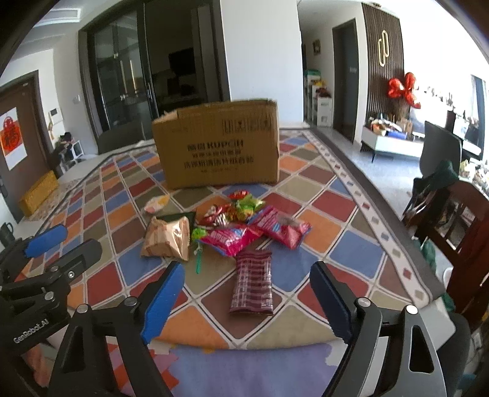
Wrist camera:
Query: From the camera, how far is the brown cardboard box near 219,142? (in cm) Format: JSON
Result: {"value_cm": 31.5}
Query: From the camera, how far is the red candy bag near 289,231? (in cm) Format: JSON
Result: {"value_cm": 24.7}
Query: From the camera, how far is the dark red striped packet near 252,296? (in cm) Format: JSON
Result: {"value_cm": 18.1}
